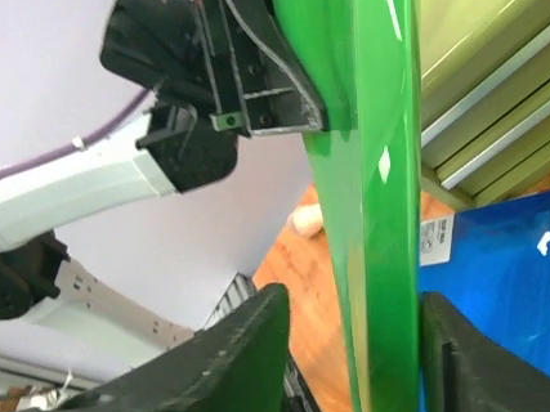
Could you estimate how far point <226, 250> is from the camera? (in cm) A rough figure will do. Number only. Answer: 103
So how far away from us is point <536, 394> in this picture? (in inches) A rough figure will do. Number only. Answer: 3
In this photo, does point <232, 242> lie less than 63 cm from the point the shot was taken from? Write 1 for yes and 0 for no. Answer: 0
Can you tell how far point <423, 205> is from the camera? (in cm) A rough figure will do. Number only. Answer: 68
